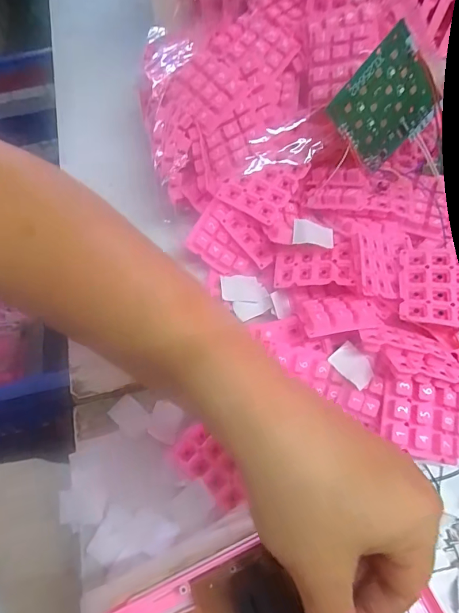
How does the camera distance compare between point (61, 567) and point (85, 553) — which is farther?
point (61, 567)

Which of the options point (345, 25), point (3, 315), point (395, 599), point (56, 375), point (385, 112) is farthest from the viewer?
point (3, 315)

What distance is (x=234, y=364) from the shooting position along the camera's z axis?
15.9cm

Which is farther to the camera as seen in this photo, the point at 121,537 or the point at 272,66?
the point at 272,66

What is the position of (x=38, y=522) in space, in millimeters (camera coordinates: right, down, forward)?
(-145, 165, 320)

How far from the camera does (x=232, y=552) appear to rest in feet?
0.747

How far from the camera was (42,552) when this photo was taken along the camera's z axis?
0.309 m

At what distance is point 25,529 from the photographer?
0.317 meters

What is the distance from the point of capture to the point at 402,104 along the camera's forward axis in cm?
29.8

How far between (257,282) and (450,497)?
7.71 inches

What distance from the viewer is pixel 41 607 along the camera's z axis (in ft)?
0.966

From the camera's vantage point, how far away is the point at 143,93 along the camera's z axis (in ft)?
1.237

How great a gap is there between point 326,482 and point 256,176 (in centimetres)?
23.8

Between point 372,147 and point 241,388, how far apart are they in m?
0.232

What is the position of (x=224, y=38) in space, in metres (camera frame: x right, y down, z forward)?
(-0.004, -0.218, 0.343)

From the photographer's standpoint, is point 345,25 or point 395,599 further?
point 345,25

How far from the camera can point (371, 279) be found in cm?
28.6

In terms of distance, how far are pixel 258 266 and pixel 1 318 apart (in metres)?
0.963

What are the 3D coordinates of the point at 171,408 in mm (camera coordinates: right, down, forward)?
(-43, 75, 308)

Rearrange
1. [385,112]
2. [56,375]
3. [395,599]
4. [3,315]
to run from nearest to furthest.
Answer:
[395,599], [385,112], [56,375], [3,315]

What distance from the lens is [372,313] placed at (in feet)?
0.919

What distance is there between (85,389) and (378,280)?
22.4 cm

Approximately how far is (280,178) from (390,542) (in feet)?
0.818
